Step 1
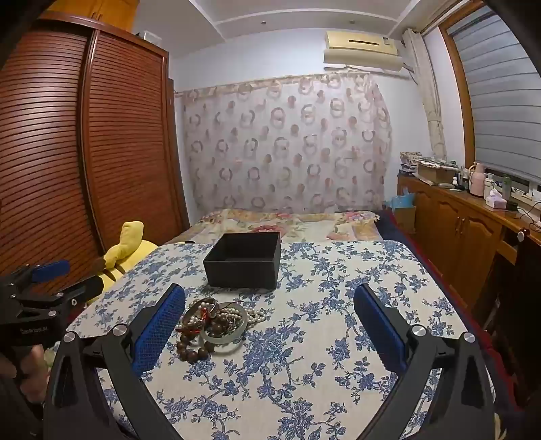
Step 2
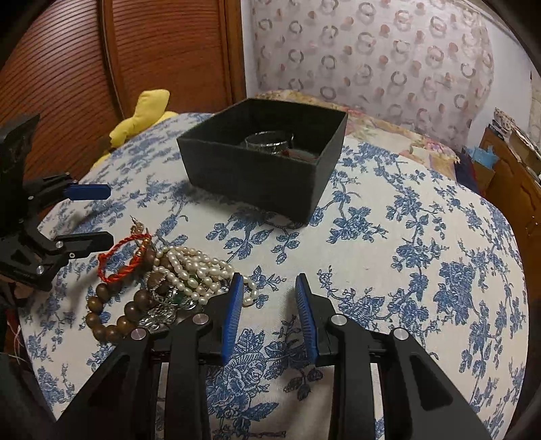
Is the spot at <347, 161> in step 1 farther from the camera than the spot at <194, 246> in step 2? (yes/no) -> Yes.
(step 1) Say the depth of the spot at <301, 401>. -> 0.16 metres.
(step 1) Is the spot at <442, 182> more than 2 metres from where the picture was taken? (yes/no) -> No.
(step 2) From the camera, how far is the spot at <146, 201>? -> 0.20 metres.
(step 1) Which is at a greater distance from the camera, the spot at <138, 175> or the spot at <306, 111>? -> The spot at <306, 111>.
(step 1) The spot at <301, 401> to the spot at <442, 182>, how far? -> 1.85 metres.
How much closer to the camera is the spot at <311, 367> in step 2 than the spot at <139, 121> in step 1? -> 0.85 metres.
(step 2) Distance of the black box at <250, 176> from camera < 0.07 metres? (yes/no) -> No.
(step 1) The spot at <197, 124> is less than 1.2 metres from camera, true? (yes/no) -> No.
